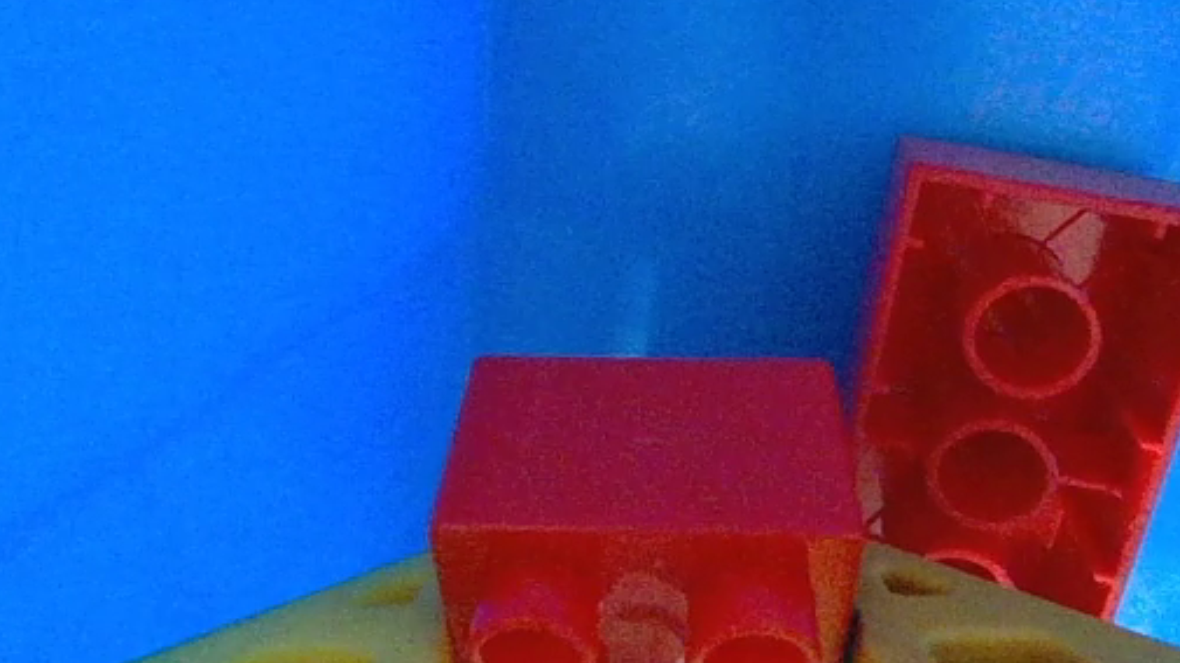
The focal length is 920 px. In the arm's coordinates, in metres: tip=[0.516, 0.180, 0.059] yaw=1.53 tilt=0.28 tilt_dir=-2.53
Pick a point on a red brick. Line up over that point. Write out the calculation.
Red brick: at (643, 491)
Spot straight below the gripper: (651, 594)
Offset right in the picture ≈ 0.003 m
Offset up in the picture ≈ 0.023 m
Picture right, in the arm's axes = (cos(yaw), sin(yaw)) = (cos(1.53), sin(1.53)) = (0.041, 0.999)
Picture up, in the arm's axes = (-sin(yaw), cos(yaw)) = (-0.999, 0.041)
Move = offset right × picture right + offset up × picture up = 0.003 × (0.041, 0.999) + 0.023 × (-0.999, 0.041) = (-0.023, 0.004) m
Goal = tip + move = (0.516, 0.180) + (-0.023, 0.004) = (0.493, 0.184) m
Distance to move = √((-0.023)² + 0.004²) = 0.023 m
Lined up already (within 0.02 m)? 0.023 ≥ 0.02, so no
